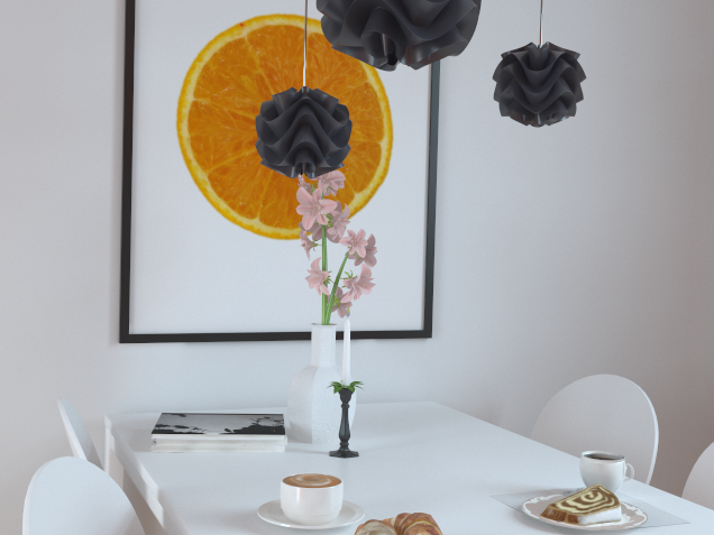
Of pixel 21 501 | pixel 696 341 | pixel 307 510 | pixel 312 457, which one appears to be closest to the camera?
pixel 307 510

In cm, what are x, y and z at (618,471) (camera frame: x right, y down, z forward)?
(43, 34, 165)

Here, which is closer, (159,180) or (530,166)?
(159,180)

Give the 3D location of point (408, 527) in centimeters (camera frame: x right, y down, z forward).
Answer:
(7, 35, 133)

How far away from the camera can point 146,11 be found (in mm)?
2284

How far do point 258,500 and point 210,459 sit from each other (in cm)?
30

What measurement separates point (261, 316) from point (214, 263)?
0.18 metres

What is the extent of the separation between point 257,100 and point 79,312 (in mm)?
654

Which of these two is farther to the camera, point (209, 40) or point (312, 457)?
point (209, 40)

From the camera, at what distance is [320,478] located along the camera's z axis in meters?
1.49

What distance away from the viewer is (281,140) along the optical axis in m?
1.67

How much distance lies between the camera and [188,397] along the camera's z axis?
2374mm

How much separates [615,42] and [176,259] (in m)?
1.37

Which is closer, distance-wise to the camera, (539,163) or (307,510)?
(307,510)

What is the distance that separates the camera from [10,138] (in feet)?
7.21

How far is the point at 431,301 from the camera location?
2583 mm

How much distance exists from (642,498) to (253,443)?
73cm

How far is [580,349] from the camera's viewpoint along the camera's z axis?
278cm

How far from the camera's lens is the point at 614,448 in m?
2.36

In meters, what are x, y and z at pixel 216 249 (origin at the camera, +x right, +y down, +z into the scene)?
(-0.34, -0.04, 2.37)

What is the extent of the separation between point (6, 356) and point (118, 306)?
0.88 feet

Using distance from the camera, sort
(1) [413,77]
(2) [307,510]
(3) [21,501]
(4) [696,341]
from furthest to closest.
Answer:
(4) [696,341]
(1) [413,77]
(3) [21,501]
(2) [307,510]

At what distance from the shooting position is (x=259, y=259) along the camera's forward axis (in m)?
2.41
